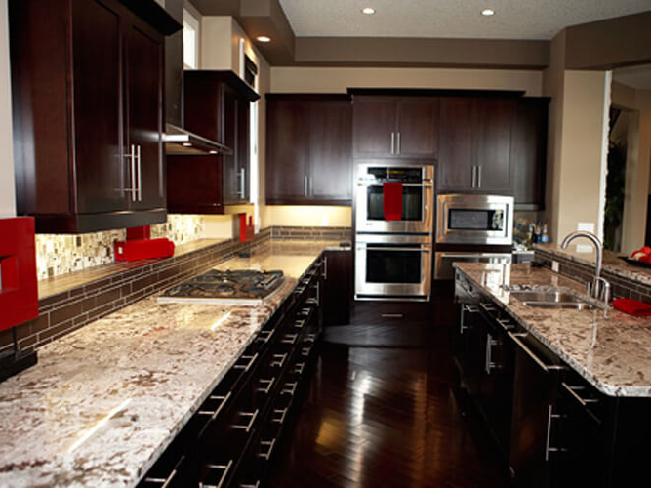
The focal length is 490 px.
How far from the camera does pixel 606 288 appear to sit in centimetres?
239

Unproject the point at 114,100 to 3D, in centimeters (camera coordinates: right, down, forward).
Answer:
(-77, -53, 182)

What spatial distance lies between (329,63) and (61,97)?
13.8 ft

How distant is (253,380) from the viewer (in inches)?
78.0

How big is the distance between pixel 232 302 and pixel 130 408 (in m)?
1.20

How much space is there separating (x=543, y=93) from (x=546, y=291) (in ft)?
10.7

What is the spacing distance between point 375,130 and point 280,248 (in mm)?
1557

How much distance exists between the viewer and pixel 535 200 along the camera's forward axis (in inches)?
202

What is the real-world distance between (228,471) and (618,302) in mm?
1965

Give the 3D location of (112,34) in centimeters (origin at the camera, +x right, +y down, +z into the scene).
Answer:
(-77, -76, 180)

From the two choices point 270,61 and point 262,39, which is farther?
point 270,61

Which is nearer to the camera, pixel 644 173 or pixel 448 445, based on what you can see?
pixel 448 445

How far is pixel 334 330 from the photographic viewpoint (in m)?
5.06

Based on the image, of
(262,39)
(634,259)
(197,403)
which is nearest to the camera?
(197,403)

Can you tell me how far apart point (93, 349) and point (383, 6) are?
3733mm

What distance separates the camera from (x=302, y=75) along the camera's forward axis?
556 cm

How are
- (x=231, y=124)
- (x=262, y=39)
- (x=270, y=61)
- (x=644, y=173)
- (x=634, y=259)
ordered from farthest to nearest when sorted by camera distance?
(x=644, y=173), (x=270, y=61), (x=262, y=39), (x=231, y=124), (x=634, y=259)

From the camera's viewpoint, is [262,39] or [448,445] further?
[262,39]

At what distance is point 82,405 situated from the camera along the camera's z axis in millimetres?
1279

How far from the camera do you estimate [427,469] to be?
2.56 meters

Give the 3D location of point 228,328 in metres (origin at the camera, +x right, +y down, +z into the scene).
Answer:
(-0.39, 0.34, 2.01)

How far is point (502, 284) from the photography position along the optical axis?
297 cm

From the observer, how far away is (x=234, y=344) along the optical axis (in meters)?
1.80
